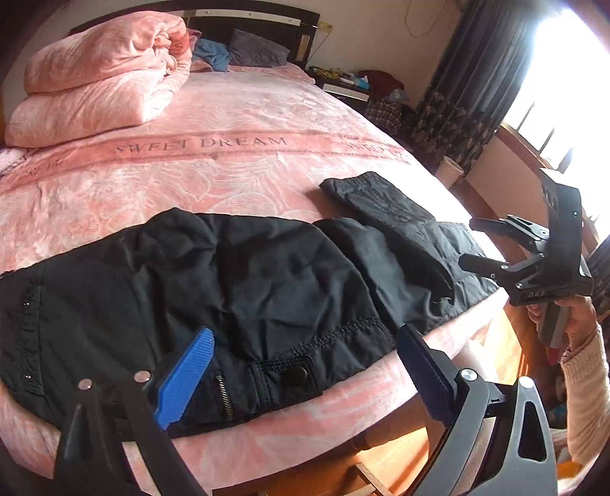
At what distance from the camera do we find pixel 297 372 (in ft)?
0.66

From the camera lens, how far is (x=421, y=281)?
300 mm

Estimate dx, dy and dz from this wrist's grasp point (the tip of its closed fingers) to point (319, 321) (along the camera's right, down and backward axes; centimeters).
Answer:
(1.5, 3.0, -10.5)

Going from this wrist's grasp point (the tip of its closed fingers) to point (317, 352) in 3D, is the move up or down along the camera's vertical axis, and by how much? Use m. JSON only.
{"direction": "down", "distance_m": 0.057}

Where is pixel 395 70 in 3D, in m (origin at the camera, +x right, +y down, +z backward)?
(0.881, -1.818, -1.577)

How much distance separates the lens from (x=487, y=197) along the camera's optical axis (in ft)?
5.17

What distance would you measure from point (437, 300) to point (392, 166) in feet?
1.41

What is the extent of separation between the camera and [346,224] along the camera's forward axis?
31.4cm

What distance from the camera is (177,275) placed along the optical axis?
8.27 inches

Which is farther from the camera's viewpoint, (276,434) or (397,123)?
(397,123)

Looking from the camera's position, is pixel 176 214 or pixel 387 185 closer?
pixel 176 214

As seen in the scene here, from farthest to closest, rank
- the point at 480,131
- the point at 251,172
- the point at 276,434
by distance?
1. the point at 480,131
2. the point at 251,172
3. the point at 276,434

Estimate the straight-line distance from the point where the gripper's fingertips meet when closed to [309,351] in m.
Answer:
0.10

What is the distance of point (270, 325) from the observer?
221mm

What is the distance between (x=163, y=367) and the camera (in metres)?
0.07

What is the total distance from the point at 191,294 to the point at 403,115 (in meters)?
2.61

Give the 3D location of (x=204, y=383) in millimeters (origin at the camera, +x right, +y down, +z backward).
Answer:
(-85, 106, -166)

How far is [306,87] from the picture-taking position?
94.2cm

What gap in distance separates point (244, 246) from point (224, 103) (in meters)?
0.63

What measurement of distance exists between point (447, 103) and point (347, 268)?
8.053ft

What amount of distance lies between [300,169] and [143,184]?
297 mm

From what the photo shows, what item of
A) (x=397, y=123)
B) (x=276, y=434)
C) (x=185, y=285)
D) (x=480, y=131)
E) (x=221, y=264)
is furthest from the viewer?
(x=397, y=123)

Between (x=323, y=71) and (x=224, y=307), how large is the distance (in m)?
1.84

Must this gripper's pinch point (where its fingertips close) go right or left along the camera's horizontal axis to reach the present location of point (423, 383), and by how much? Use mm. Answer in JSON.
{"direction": "right", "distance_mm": 50}

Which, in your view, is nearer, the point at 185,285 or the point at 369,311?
the point at 185,285

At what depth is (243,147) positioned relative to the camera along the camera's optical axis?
44.4cm

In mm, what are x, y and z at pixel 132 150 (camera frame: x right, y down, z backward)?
(-381, -241, -369)
